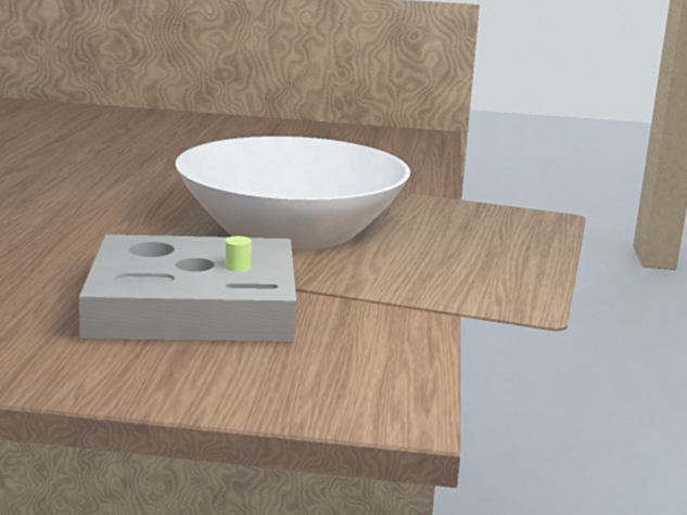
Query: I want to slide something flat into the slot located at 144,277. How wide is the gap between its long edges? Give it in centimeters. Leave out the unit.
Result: 2.0
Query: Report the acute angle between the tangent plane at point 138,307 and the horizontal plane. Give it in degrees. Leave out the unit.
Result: 90
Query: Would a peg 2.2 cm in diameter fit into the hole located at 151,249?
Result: yes
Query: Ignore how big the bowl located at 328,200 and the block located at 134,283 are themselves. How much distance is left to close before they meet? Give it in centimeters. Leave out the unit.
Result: 3.0
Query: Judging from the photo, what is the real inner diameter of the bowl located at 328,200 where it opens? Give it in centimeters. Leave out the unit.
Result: 23.4
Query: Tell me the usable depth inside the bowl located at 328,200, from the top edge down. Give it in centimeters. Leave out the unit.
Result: 6.6
